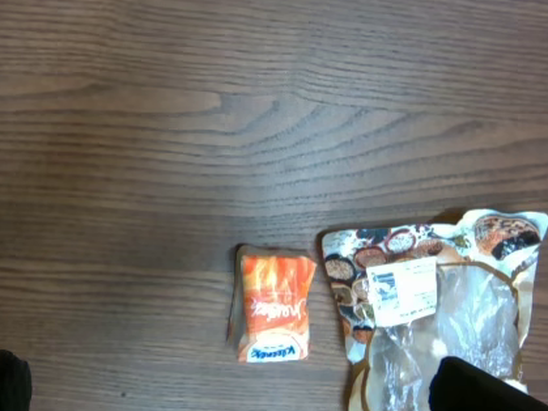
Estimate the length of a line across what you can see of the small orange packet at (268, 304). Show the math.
Actual size: about 5.1 cm
Opposite edges: (233, 302), (306, 308)
Size in pixels = sqrt((306 - 233)^2 + (308 - 302)^2) = 73 px
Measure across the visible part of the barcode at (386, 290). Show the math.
Actual size: about 2.4 cm
Opposite edges: (383, 274), (390, 309)
Size in pixels = sqrt((390 - 383)^2 + (309 - 274)^2) = 36 px
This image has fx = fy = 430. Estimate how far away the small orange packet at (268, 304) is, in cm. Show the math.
Distance = focal length * actual size / size in pixels = 430 * 5.1 / 73 = 30.0 cm
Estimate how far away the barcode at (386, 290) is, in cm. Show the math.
Distance = focal length * actual size / size in pixels = 430 * 2.4 / 36 = 28.7 cm
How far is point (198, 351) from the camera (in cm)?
31.2
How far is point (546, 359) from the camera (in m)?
0.33
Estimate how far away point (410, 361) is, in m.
0.29
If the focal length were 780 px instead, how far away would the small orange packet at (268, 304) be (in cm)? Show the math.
Distance = focal length * actual size / size in pixels = 780 * 5.1 / 73 = 54.5 cm
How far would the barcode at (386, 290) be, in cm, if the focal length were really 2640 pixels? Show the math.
Distance = focal length * actual size / size in pixels = 2640 * 2.4 / 36 = 176.0 cm
